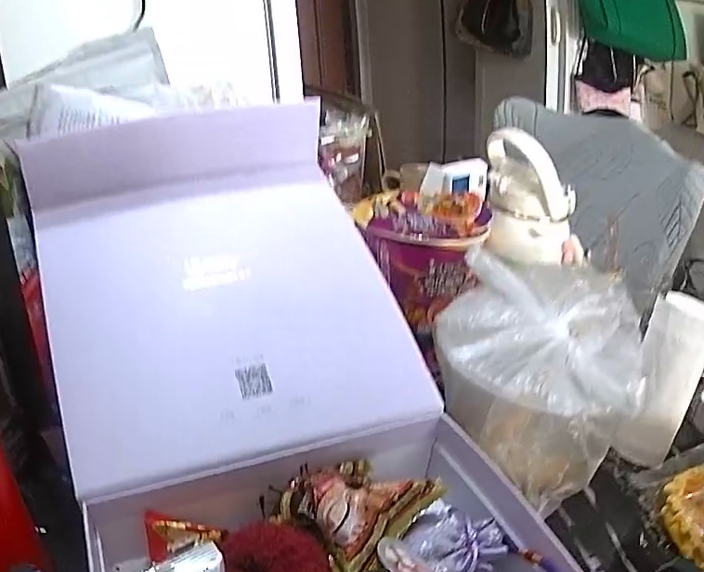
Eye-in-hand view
| larger camera distance the point at (x=268, y=112) or the point at (x=365, y=22) | The point at (x=365, y=22) |
| the point at (x=596, y=167) camera distance | 0.774 metres |
| the point at (x=437, y=161) depth | 3.271 metres |
| the point at (x=635, y=529) camera range | 0.338 metres |
| the point at (x=403, y=437) observed depth | 0.336 metres |
| the point at (x=146, y=317) depth estimate | 0.329 metres |
